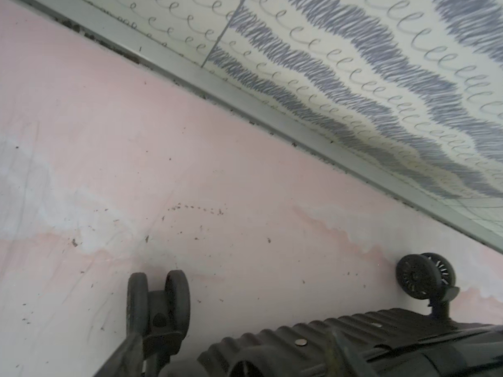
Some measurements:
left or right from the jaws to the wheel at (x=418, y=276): right
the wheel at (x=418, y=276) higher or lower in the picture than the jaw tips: higher
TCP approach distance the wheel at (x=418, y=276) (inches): 7.8
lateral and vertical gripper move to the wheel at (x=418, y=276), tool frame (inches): 8.9 to the right; 6.1 down
